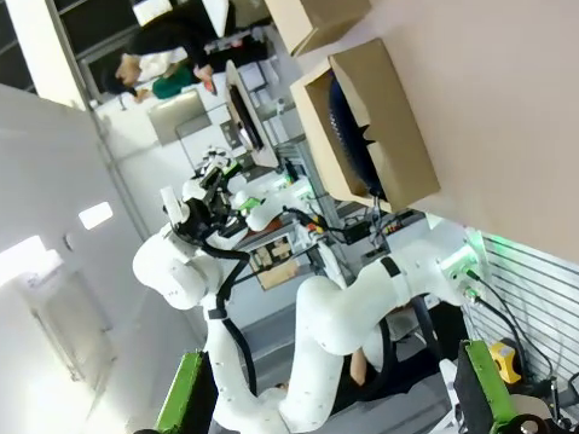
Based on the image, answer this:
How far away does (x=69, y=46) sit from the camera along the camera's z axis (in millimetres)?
5453

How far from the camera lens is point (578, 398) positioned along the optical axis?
622mm

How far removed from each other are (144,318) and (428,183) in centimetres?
420.3

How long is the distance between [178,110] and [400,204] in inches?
221.16

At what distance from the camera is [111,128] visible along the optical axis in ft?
18.434

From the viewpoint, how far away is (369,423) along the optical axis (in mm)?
3547

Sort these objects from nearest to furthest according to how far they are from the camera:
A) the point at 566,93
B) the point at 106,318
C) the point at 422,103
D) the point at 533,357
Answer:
the point at 566,93 < the point at 422,103 < the point at 533,357 < the point at 106,318

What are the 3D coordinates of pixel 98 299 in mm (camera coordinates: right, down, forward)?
(-1670, 693, 3555)

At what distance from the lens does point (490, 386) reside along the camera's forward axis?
0.356ft

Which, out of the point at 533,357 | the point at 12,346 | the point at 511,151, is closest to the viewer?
the point at 511,151

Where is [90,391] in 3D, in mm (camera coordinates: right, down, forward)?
(-1389, 1173, 2661)

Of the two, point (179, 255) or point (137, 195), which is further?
point (137, 195)

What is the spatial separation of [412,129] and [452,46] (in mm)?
181

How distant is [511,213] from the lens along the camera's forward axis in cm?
47.2

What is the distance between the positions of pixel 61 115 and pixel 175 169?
1757 mm

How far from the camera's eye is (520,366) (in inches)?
33.49

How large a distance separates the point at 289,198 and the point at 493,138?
6.644 ft

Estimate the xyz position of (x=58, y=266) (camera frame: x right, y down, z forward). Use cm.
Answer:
(-182.9, 36.6, 314.9)

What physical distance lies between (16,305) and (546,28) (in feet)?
9.579

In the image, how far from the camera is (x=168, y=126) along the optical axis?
5786 mm

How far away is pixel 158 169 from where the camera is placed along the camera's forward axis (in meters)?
5.831

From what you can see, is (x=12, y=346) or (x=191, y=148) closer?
(x=12, y=346)

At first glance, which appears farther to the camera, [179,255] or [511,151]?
[179,255]
